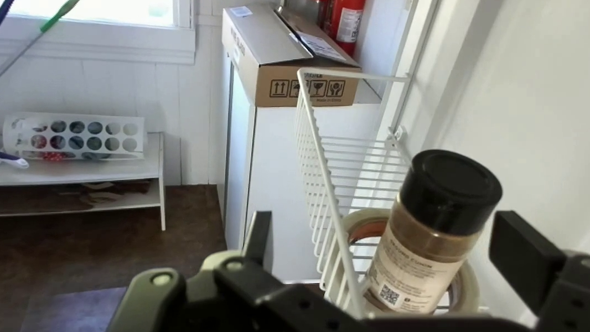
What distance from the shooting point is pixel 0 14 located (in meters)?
1.22

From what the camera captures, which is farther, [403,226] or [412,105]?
[412,105]

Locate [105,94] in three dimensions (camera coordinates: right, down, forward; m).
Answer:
(-0.691, -0.260, 1.519)

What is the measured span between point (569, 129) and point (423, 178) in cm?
10.2

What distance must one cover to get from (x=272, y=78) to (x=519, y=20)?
725 millimetres

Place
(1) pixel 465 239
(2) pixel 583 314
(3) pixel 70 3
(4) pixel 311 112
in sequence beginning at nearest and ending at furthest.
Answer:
(2) pixel 583 314 → (1) pixel 465 239 → (4) pixel 311 112 → (3) pixel 70 3

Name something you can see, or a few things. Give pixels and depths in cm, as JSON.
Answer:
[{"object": "bottle", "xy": [426, 238], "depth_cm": 20.0}]

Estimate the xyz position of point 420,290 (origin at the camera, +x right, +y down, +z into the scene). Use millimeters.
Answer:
(68, 68, 217)

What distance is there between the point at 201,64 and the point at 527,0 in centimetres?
137.6

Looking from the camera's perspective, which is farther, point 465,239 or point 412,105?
point 412,105

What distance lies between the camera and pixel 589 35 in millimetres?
217

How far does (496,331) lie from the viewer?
89mm

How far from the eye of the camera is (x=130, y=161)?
1.50 m

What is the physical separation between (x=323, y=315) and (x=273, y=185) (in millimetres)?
1082

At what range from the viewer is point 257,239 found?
13.1 cm

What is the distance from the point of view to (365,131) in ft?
3.72

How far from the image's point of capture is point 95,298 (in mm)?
1364

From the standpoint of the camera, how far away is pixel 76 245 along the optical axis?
1.52 m
